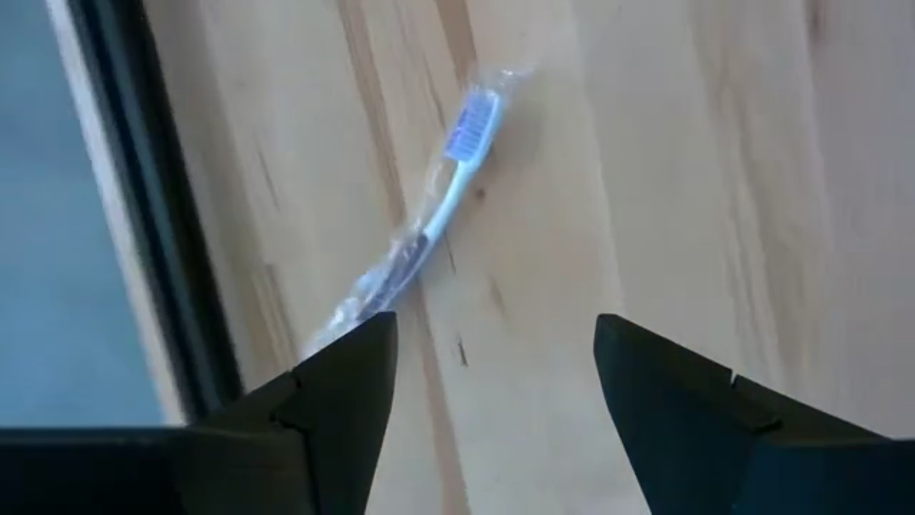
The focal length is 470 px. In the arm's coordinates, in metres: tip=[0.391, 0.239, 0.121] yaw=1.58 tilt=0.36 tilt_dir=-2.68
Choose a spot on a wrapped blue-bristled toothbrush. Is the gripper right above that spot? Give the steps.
Wrapped blue-bristled toothbrush: at (436, 215)
Going straight down, the gripper lands at: (520, 300)
Offset right in the image ≈ -0.035 m
Offset up in the image ≈ 0.037 m
Image right, in the arm's axes = (cos(yaw), sin(yaw)) = (cos(1.58), sin(1.58)) = (-0.009, 1.000)
Image up, in the arm's axes = (-sin(yaw), cos(yaw)) = (-1.000, -0.009)
Move = offset right · image right + offset up · image up = -0.035 · (-0.009, 1.000) + 0.037 · (-1.000, -0.009) = (-0.037, -0.035) m
New position = tip + move = (0.391, 0.239) + (-0.037, -0.035) = (0.354, 0.204) m
Length of the move = √((-0.037)² + (-0.035)²) = 0.051 m
Lined up (within 0.02 m)? 0.051 ≥ 0.02, so no
